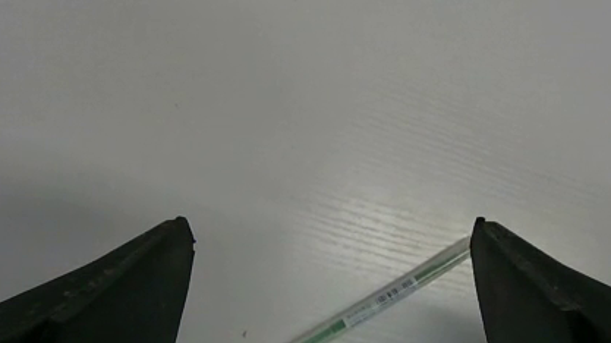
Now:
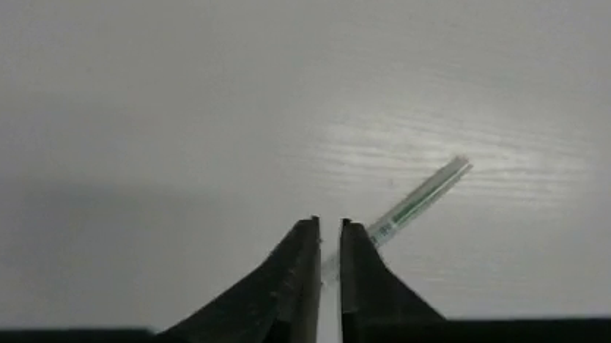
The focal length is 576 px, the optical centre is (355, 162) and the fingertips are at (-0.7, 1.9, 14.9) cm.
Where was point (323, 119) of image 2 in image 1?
[335, 187]
